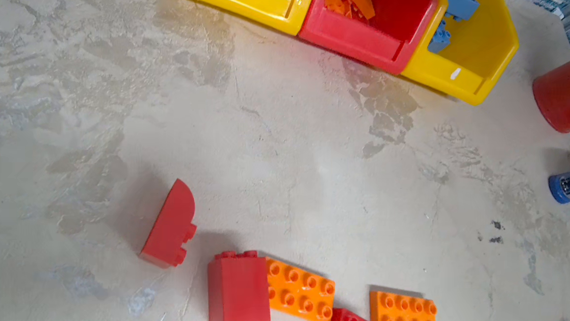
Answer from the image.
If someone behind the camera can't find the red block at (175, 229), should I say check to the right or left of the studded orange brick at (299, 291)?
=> left
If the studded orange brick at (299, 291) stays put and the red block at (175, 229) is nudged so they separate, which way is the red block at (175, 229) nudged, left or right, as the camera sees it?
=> left
